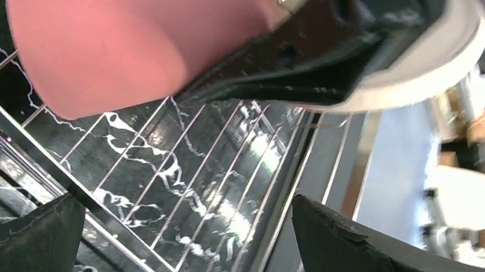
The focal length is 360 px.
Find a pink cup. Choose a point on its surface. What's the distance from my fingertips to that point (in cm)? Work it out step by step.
Where the fingertips would meet: at (191, 205), depth ≈ 14.9 cm
Pink cup: at (122, 24), depth ≈ 14.1 cm
Ahead = object depth - fingertip depth = 14.1 - 14.9 = -0.8 cm
Right of the fingertips ≈ -2.8 cm
Down from the fingertips ≈ -7.3 cm
Total distance = √(ahead² + right² + down²) = √((-0.8)² + (-2.8)² + (-7.3)²) = 7.9 cm
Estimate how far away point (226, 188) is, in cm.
35.5
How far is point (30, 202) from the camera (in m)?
0.222
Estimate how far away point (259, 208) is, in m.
0.390
